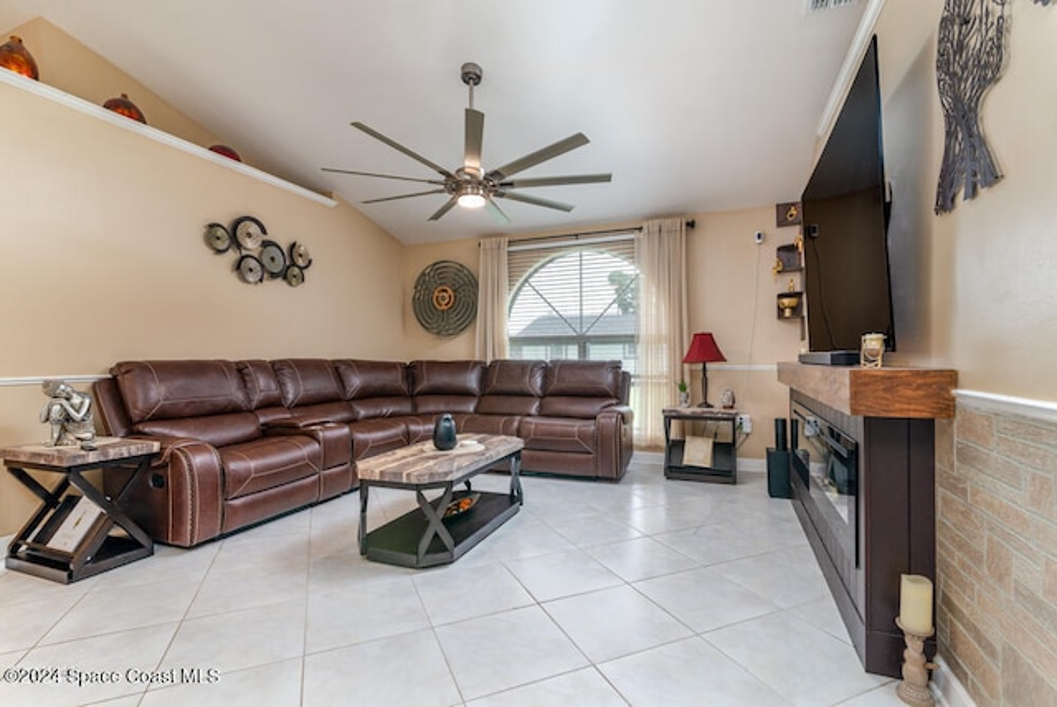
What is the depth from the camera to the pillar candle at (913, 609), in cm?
142.6
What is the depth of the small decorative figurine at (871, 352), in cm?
168.1
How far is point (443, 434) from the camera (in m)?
2.828
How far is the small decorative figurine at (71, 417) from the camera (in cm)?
244.3
